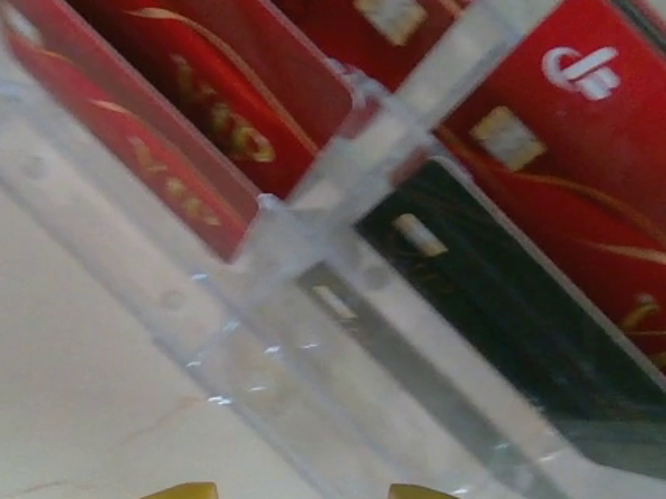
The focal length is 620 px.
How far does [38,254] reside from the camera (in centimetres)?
19.4

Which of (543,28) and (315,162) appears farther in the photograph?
(315,162)

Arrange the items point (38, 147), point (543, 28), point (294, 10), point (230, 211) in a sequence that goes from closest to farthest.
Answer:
point (543, 28), point (294, 10), point (230, 211), point (38, 147)

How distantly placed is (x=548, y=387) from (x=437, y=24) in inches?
3.58

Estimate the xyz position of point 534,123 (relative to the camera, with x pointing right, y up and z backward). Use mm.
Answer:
(34, 21, -107)

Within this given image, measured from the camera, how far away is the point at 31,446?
0.194 meters

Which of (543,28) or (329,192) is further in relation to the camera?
(329,192)

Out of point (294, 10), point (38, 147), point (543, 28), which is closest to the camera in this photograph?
point (543, 28)

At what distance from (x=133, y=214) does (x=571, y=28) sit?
0.143 meters

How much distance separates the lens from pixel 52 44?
5.56 inches

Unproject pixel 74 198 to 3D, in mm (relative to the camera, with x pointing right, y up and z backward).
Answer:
(-84, 16, -194)

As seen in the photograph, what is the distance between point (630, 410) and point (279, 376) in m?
0.104

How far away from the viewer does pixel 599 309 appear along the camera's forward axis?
122 mm

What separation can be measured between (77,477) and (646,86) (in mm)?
193

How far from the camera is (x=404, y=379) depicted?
200 mm

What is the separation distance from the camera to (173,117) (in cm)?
12.5

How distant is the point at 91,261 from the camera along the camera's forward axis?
0.637 ft

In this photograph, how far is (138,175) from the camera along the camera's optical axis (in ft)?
0.562

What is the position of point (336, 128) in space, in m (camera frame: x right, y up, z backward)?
(0.000, 0.023, -0.118)

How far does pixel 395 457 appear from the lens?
20.0 cm

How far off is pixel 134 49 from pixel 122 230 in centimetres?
7.2

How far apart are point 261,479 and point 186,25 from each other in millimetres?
142

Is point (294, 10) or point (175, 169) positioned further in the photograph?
point (175, 169)
